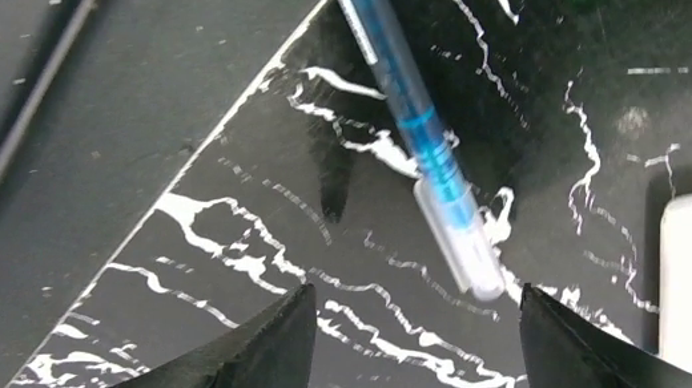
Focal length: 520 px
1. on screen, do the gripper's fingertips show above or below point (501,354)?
above
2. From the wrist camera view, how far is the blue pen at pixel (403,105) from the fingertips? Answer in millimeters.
about 54 millimeters
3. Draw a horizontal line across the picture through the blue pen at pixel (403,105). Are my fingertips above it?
no
